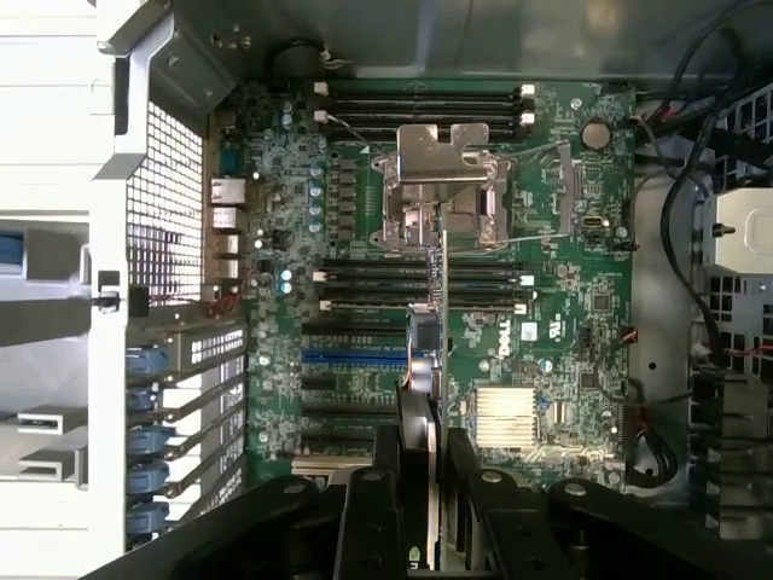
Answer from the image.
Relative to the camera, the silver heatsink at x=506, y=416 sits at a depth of 346 mm.
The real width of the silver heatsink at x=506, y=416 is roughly 42 mm.
